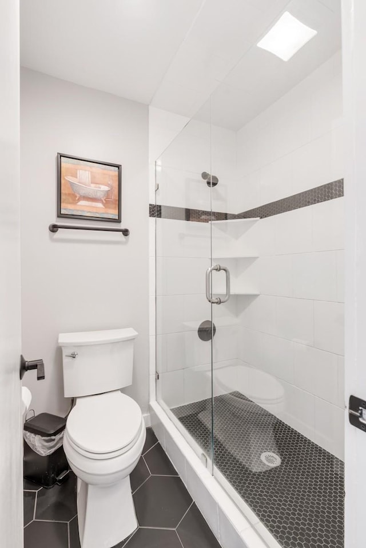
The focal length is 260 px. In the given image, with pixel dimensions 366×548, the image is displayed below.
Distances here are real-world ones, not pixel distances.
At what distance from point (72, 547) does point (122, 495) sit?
251 mm

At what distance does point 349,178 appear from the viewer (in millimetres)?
527

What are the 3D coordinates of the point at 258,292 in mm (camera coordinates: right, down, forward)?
(508, 124, 1729)

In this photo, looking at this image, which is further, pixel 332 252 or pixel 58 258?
pixel 58 258

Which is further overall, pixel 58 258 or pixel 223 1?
pixel 58 258

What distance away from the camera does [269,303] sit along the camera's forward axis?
65.8 inches

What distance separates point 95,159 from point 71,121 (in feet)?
0.90

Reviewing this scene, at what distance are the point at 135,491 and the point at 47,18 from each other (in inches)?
100

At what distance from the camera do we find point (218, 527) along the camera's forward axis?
112cm

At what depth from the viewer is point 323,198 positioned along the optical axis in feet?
4.47

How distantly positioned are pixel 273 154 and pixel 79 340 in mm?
1686

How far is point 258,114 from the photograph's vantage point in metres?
1.74

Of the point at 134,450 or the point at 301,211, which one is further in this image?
the point at 301,211

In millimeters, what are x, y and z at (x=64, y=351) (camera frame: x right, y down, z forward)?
(-722, 470, 1558)

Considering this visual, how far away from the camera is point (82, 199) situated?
5.79 feet

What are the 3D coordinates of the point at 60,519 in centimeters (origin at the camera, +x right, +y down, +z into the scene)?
(-58, 116, 121)

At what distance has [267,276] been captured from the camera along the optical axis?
1681 millimetres

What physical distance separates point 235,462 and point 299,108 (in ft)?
6.48

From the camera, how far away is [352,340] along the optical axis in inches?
20.4

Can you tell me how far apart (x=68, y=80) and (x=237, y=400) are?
2.38 metres

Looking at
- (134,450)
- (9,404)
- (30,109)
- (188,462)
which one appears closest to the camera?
(9,404)

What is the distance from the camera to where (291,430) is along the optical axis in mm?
1415

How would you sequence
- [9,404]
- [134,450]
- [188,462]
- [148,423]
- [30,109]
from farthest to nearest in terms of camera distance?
1. [148,423]
2. [30,109]
3. [188,462]
4. [134,450]
5. [9,404]
